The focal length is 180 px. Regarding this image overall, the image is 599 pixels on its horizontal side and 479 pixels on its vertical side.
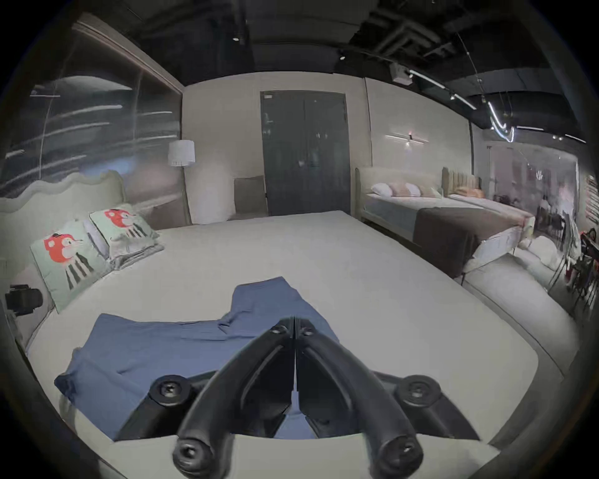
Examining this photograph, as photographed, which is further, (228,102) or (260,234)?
(228,102)

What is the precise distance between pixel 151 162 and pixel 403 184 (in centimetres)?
368.1

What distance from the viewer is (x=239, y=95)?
2.121 m

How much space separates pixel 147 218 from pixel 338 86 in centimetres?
348.2

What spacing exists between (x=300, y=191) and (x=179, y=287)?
8.473 feet

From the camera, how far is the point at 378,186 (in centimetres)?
253.5

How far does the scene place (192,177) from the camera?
244.4 cm

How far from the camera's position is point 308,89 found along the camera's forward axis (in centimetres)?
223.5

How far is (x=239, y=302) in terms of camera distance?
40.7 centimetres

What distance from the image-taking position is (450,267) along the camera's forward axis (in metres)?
1.111

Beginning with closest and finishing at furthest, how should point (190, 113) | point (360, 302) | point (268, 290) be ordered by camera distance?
point (360, 302)
point (268, 290)
point (190, 113)

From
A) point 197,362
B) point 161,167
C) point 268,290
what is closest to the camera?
point 197,362

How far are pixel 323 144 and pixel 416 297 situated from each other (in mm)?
2809

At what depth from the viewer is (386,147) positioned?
2.701 metres

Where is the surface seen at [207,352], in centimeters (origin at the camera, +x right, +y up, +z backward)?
(-16.9, -20.5, -25.3)

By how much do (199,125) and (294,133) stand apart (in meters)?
1.592

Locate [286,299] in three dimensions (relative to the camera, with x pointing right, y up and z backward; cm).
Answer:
(-3.1, -14.2, -41.5)

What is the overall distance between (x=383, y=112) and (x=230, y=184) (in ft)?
9.945

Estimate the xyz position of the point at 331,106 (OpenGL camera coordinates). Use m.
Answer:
(0.531, 2.246, -2.382)

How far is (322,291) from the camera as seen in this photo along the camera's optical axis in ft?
1.477

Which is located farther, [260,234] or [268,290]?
[260,234]

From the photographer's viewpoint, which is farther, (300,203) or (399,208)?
(300,203)

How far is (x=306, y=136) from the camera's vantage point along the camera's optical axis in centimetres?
252.7
